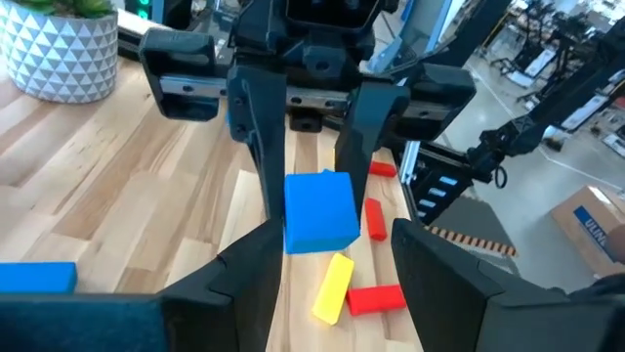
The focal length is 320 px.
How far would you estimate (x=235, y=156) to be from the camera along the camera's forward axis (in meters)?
0.519

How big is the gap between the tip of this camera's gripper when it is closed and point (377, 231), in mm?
410

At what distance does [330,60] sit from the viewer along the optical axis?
0.169 m

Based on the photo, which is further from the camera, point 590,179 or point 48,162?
point 590,179

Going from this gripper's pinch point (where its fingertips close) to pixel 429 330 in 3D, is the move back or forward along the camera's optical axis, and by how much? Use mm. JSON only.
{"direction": "back", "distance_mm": 27}

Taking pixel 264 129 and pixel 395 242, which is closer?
pixel 395 242

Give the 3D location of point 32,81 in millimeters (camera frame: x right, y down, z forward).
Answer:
(-381, -132, 424)

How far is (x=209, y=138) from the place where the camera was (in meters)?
0.526

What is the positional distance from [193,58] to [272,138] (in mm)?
58

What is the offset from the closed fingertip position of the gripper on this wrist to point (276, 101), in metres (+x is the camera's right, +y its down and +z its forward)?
(-0.029, -0.059, 0.052)

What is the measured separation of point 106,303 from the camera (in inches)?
1.39

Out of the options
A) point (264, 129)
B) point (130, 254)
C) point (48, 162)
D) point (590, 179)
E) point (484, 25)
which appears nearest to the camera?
point (264, 129)

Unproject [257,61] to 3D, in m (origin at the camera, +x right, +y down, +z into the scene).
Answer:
(-0.030, -0.061, 0.163)

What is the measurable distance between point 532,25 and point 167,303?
599.7cm

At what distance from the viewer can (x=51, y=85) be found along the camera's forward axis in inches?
16.89

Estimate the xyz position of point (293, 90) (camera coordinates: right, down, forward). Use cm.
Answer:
(-1.2, -5.1, 18.1)

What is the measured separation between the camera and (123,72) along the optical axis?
1.831 ft

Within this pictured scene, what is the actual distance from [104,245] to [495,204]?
2.980 meters

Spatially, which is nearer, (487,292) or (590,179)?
(487,292)

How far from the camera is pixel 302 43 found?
0.170m

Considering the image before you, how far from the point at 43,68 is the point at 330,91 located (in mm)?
440

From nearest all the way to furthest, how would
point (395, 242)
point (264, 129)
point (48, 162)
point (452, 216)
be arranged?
point (395, 242) < point (264, 129) < point (48, 162) < point (452, 216)

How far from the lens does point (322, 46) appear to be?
0.544 ft

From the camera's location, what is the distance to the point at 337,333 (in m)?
0.376

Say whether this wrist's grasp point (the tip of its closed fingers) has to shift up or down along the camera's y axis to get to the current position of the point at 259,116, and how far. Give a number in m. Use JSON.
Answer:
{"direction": "up", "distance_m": 0.050}

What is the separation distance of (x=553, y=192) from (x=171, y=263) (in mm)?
4090

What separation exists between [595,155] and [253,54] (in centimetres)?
635.8
